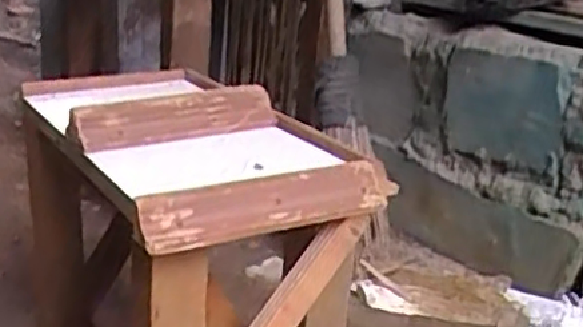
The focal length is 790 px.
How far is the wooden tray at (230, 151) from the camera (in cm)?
68.2
